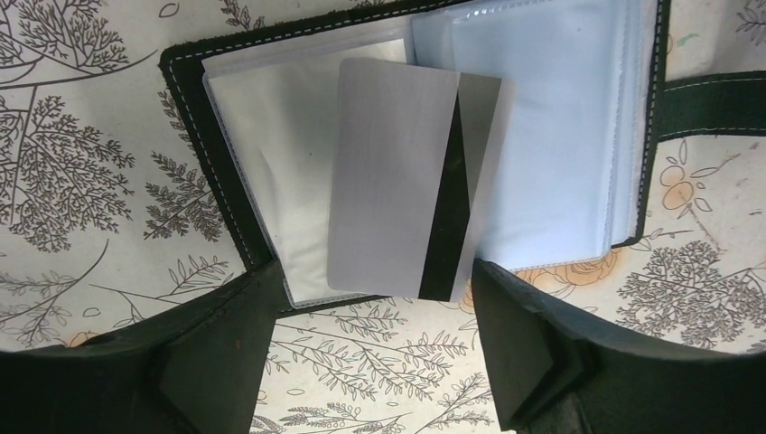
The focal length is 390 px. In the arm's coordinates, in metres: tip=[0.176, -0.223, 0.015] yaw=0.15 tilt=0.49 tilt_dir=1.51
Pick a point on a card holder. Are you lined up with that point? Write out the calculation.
Card holder: pixel (198, 62)
Going straight down, the gripper lands at: (379, 270)
Offset right in the picture ≈ -0.057 m
Offset up in the picture ≈ 0.073 m
Picture right, in the arm's axes = (cos(yaw), sin(yaw)) = (cos(0.15), sin(0.15)) = (0.989, 0.149)
Picture up, in the arm's axes = (-sin(yaw), cos(yaw)) = (-0.149, 0.989)
Move = offset right * picture right + offset up * picture up = -0.057 * (0.989, 0.149) + 0.073 * (-0.149, 0.989) = (-0.067, 0.064) m
Goal = tip + move = (0.176, -0.223) + (-0.067, 0.064) = (0.109, -0.159) m
Length of the move = sqrt((-0.067)^2 + 0.064^2) = 0.093 m
Lined up (within 0.02 m)? 0.093 >= 0.02, so no
